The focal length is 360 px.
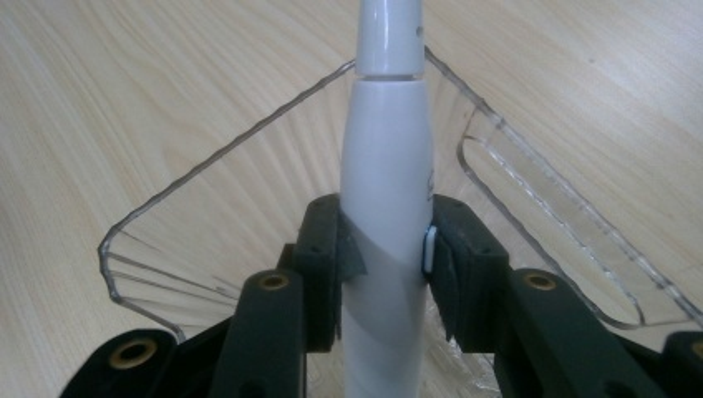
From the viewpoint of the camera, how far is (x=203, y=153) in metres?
0.214

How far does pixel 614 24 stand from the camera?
0.237m

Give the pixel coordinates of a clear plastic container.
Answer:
(206, 163)

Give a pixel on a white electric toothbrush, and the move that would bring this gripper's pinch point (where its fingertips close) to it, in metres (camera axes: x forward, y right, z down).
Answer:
(385,166), offset (-0.030, -0.001, -0.014)

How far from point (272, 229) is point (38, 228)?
133 mm

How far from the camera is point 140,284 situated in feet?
0.607

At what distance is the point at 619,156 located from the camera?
20.0cm

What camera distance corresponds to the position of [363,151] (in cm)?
8.3

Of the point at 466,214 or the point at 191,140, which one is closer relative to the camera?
the point at 466,214

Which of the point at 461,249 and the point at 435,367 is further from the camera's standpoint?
the point at 435,367

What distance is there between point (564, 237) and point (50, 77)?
33.6 cm

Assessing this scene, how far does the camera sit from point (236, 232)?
19.3 cm

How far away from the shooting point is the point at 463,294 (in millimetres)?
74

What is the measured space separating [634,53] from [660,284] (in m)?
0.147

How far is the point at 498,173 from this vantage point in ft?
0.655

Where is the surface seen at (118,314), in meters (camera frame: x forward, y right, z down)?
(0.180, -0.117, 0.058)

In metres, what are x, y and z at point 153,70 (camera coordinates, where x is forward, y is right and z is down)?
(0.241, -0.133, -0.086)

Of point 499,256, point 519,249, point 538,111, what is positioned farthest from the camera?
point 538,111

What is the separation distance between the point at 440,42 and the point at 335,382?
212 mm
